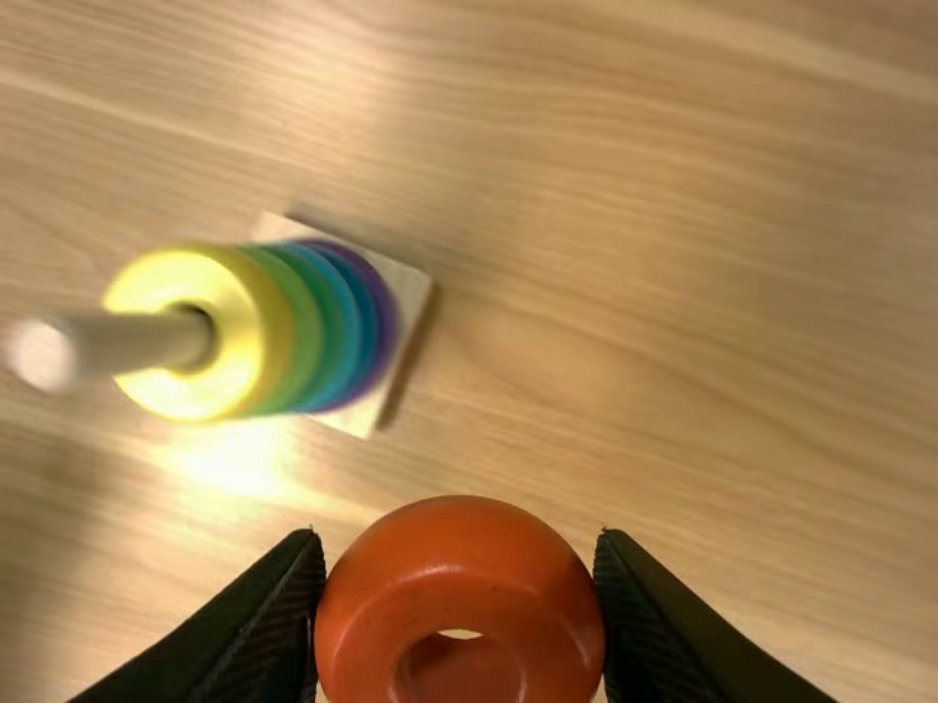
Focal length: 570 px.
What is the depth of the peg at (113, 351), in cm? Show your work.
Real size: about 1.3 cm
Opposite edges: (107, 313), (117, 375)
Size in pixels = sqrt((117 - 107)^2 + (375 - 313)^2) = 63 px
Depth = focal length * real size / size in pixels = 570 * 1.3 / 63 = 11.8 cm
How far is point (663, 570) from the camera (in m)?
0.075
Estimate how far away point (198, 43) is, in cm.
27.4
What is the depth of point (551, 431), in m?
0.285
